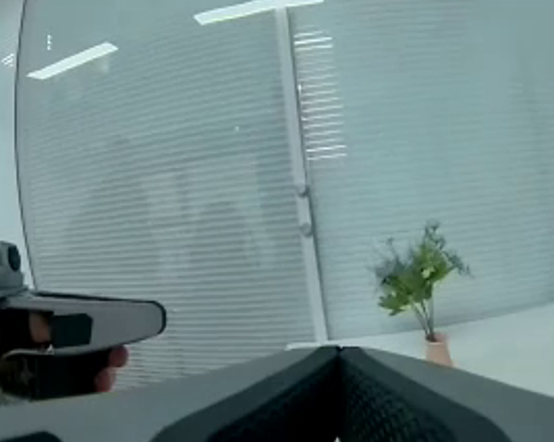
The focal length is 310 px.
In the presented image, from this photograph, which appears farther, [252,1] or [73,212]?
[73,212]

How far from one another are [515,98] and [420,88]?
11.03 inches

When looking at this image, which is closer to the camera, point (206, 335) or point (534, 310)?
point (534, 310)

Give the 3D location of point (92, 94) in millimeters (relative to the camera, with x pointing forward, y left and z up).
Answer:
(978, 636, 409)

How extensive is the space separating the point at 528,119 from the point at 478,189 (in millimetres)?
256

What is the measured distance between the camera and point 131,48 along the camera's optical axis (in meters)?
0.92

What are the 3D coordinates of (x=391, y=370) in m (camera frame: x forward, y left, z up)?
(0.088, -0.033, -0.047)

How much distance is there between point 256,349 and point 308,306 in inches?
8.73

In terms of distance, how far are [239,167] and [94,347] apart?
72.9cm

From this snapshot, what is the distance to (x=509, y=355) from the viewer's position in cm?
56.1

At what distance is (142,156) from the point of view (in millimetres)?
950

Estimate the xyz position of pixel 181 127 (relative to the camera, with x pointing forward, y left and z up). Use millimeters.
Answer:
(905, 285, 268)

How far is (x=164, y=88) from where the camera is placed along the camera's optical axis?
0.90m

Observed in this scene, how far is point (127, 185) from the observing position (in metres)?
0.98

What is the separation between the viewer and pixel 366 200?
80.3cm

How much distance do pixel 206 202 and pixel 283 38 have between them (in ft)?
1.67

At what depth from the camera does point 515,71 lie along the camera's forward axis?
648 mm

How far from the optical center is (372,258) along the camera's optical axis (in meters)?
0.82

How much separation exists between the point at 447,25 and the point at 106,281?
1.33m

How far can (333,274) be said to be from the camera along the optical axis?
0.85 metres

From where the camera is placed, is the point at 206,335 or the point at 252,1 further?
the point at 206,335
